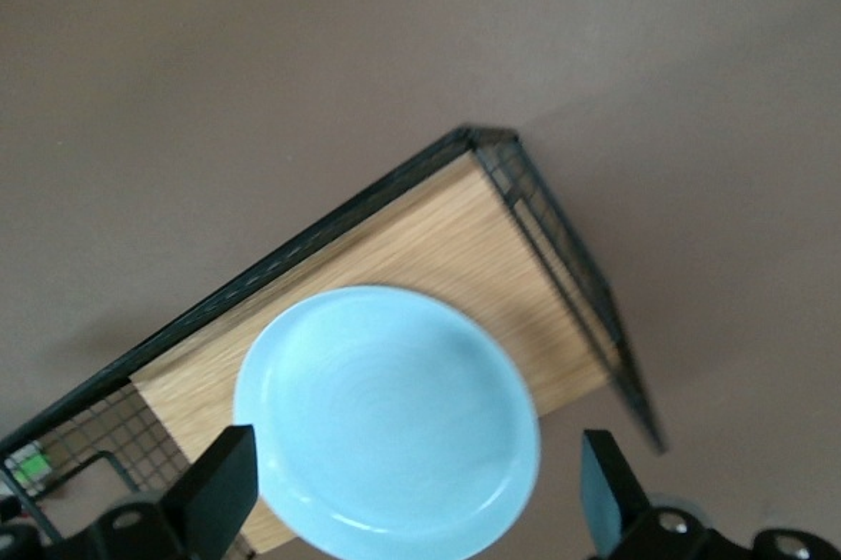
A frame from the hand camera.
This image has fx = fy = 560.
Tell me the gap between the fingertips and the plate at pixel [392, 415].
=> roughly 17.6 centimetres
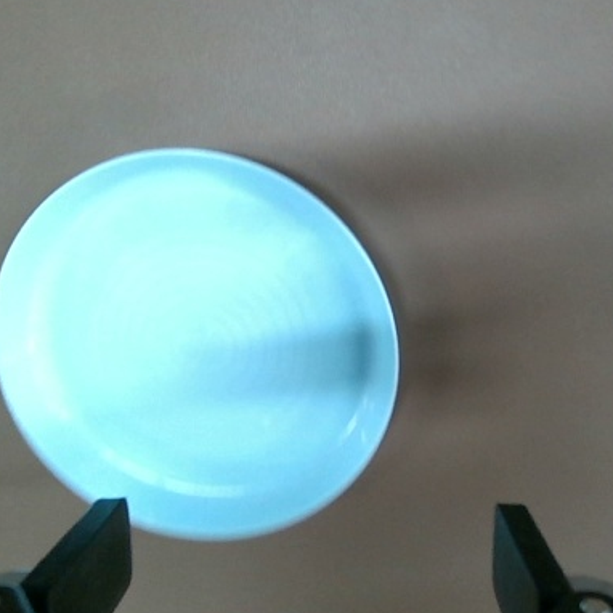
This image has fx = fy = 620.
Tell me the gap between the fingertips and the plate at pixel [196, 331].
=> roughly 14.9 centimetres
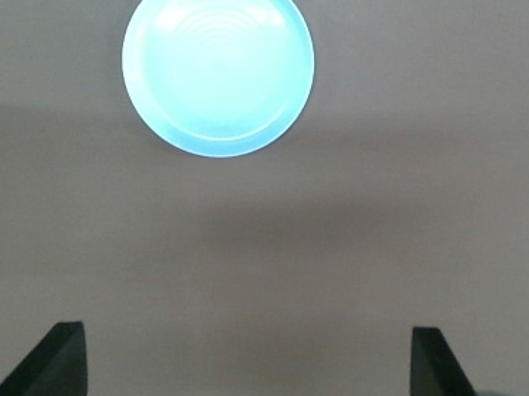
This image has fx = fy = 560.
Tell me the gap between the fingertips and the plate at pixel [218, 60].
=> roughly 41.8 centimetres
